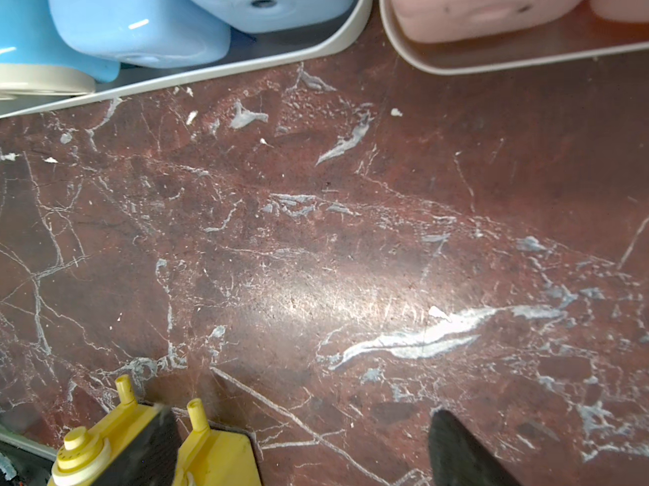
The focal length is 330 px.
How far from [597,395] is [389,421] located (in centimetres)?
10.7

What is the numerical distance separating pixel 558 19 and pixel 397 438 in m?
0.212

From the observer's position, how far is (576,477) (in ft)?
0.620

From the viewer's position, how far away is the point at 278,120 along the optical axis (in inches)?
7.32

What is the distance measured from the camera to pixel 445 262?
18.0 centimetres

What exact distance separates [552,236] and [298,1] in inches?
5.66

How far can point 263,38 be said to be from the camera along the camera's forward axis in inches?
5.77

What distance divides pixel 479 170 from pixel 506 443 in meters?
0.143

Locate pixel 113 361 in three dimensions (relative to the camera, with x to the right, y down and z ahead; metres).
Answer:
(-0.191, 0.099, 0.291)

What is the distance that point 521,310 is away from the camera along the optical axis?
175mm

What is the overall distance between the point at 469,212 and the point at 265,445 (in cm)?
21.6

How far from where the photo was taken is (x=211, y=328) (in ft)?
0.796

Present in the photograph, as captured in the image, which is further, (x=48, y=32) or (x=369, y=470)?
(x=369, y=470)

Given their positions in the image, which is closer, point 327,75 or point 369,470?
point 327,75

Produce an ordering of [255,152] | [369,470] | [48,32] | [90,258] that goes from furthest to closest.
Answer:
[90,258] > [369,470] > [255,152] > [48,32]

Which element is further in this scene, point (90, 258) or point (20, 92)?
point (90, 258)

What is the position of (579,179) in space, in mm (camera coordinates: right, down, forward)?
(109, -26, 153)

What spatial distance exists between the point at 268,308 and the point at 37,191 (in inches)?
8.83

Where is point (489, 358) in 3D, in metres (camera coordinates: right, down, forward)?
(0.087, 0.057, 0.186)

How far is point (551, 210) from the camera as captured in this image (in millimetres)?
159

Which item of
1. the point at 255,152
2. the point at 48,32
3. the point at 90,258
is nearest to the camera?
the point at 48,32

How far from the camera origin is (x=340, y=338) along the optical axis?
21.1 cm

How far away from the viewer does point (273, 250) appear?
0.209m
